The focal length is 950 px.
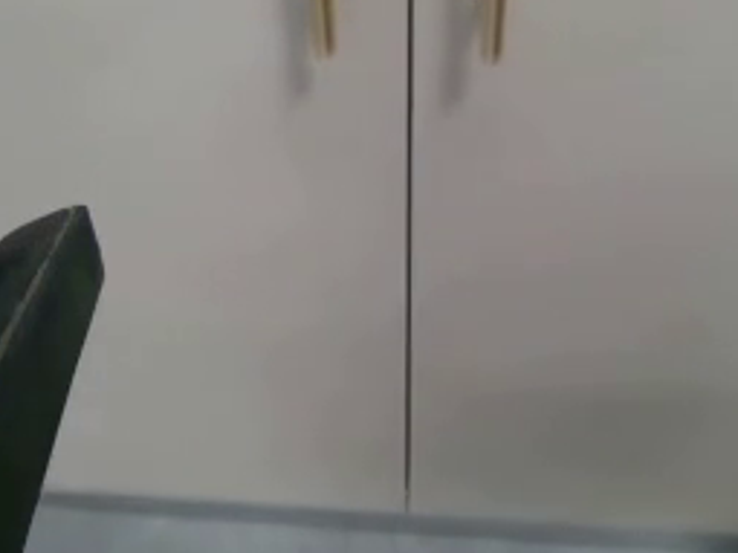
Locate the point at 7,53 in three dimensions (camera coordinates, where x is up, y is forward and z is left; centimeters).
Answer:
(11.7, 49.2, 19.0)

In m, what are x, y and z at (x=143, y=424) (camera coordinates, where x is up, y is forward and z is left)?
(-0.114, 0.731, 0.176)

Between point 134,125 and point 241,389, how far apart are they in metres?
0.239

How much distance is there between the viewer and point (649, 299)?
580 mm

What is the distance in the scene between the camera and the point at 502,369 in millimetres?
643

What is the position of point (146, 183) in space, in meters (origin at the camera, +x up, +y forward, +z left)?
(0.054, 0.549, 0.130)

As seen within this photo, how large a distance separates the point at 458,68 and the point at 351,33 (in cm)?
5.6

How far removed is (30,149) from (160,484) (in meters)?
0.360

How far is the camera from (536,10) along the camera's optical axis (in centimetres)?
44.5

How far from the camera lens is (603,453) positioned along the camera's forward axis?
2.312 ft

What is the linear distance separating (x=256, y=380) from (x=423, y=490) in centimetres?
18.3

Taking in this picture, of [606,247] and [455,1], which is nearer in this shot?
[455,1]

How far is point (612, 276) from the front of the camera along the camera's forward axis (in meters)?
0.569

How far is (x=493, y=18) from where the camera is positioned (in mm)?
436

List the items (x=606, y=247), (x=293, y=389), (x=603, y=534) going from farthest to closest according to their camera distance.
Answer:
(x=603, y=534) → (x=293, y=389) → (x=606, y=247)

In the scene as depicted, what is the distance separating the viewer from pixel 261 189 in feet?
1.785

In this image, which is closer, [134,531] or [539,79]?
[539,79]

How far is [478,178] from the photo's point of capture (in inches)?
20.54

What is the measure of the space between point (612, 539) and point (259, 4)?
26.12 inches

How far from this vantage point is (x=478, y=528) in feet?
3.025

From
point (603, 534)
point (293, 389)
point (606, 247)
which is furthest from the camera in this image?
point (603, 534)

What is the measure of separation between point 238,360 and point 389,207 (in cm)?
18.5

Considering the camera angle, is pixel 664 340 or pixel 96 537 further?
pixel 96 537
